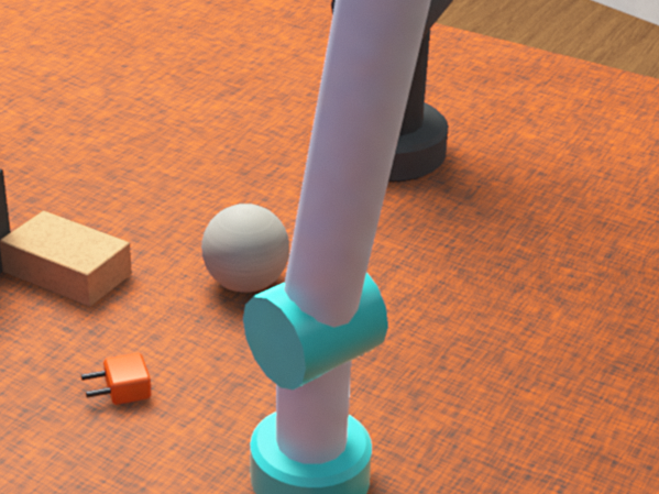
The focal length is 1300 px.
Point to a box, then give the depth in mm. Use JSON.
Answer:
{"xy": [66, 258], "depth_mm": 965}

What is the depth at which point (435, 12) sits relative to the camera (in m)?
1.063

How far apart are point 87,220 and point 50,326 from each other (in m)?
0.146

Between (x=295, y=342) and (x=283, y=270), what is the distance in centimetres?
26.2

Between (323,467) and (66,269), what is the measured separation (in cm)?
28.6

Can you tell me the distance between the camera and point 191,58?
1330 millimetres

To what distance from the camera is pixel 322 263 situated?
692 mm

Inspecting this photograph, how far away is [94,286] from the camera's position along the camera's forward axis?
960mm

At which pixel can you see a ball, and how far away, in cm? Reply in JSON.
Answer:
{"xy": [245, 248], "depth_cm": 94.5}

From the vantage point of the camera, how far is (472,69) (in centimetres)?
132.7

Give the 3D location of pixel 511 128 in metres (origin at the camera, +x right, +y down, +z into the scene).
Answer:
(0.169, -0.111, 1.224)

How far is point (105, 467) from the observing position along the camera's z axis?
822 mm

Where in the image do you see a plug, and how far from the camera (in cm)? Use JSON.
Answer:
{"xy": [122, 379], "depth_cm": 86.6}

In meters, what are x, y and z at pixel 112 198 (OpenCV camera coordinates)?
(-0.184, -0.041, 1.095)

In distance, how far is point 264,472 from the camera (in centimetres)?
78.1

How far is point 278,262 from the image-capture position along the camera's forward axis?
3.150ft
